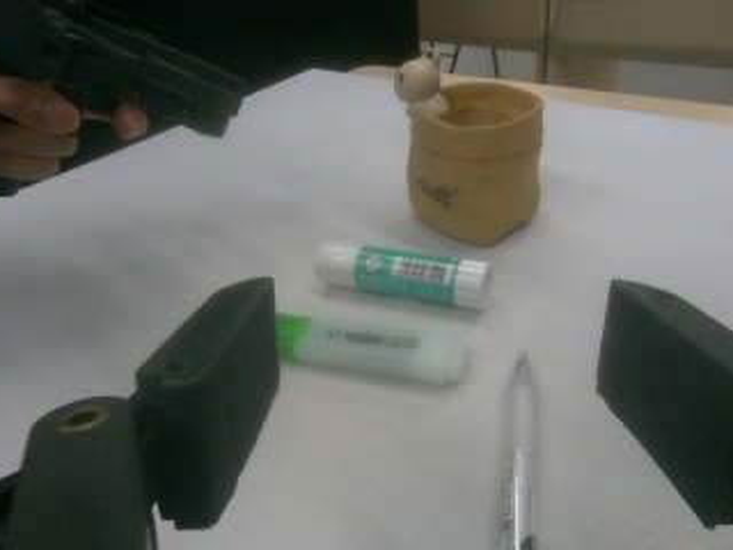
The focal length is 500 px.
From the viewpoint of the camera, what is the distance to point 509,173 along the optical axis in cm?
27.4

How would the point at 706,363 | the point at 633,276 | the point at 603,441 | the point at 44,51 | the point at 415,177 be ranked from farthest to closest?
1. the point at 415,177
2. the point at 633,276
3. the point at 44,51
4. the point at 603,441
5. the point at 706,363

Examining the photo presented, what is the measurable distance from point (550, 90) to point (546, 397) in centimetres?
46.1

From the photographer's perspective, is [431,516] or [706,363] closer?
[706,363]

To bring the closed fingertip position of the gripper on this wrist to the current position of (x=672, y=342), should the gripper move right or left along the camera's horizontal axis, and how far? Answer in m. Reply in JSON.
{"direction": "right", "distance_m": 0.034}

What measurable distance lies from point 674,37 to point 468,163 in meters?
1.634

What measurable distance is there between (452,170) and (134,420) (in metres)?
0.243

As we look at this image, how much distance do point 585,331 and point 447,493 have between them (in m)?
0.106

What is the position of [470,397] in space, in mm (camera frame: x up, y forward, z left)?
(-54, 217, -46)

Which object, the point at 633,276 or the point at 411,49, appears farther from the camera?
the point at 411,49

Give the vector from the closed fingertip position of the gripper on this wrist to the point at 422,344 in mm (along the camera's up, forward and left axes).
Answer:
(-25, 114, -11)

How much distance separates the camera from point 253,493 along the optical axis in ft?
0.653

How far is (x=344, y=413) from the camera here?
0.223m

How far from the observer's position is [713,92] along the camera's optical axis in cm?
206.0

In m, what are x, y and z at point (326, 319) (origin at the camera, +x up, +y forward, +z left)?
(-0.023, 0.257, 0.020)

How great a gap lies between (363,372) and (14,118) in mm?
219

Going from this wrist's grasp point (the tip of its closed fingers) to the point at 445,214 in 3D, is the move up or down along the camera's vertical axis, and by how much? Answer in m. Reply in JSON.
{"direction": "up", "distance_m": 0.044}

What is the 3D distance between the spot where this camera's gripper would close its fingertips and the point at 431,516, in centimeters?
10.6

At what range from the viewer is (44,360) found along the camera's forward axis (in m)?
0.286

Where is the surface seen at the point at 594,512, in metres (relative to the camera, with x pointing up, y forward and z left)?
(-0.084, 0.170, -0.080)

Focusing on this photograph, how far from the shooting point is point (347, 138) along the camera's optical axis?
47.5 centimetres

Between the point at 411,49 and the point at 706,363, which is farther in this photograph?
the point at 411,49

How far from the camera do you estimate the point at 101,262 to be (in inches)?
14.27

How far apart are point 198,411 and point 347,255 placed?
0.215 m

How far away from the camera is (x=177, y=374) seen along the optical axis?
67 mm

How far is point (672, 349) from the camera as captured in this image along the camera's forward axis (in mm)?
77

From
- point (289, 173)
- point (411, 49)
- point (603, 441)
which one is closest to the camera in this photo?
point (603, 441)
